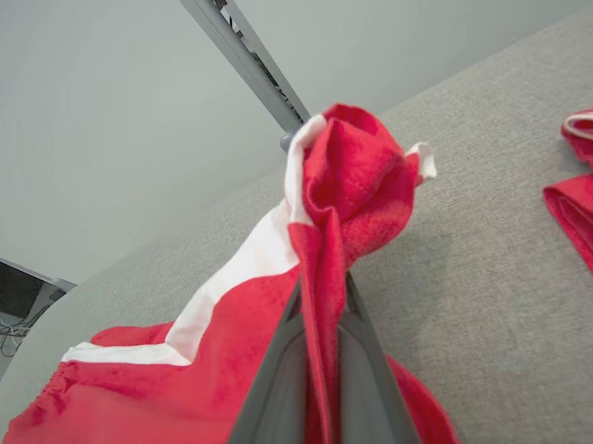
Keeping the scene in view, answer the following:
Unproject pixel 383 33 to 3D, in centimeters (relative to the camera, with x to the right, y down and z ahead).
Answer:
(14.7, -31.6, 52.3)

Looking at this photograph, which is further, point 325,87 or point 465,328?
point 325,87

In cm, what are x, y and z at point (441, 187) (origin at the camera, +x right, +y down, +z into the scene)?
(9.6, -2.3, 19.6)

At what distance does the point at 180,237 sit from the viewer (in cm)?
38.6

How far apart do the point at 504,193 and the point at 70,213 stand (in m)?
1.021

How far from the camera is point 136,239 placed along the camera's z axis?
3.044 feet

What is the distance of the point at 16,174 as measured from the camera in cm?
78.5

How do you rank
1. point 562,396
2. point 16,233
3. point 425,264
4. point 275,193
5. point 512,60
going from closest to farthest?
point 562,396
point 425,264
point 512,60
point 275,193
point 16,233

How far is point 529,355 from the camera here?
0.364 ft

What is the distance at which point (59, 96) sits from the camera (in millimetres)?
656

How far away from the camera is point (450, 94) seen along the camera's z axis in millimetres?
263

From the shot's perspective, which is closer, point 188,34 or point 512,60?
point 512,60

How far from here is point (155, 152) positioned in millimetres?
731

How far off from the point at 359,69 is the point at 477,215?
481 millimetres

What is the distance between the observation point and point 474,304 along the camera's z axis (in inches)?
5.39

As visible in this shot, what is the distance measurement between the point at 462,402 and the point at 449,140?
6.95 inches

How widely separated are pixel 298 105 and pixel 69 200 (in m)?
0.664

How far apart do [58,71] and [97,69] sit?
0.258 ft

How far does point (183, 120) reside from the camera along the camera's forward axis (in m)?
0.672

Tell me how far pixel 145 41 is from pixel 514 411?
0.709 meters

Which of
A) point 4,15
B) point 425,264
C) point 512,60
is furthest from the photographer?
point 4,15

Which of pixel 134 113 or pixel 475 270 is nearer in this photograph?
pixel 475 270

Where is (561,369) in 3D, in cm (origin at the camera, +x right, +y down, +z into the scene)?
(10.0, 5.5, 10.1)
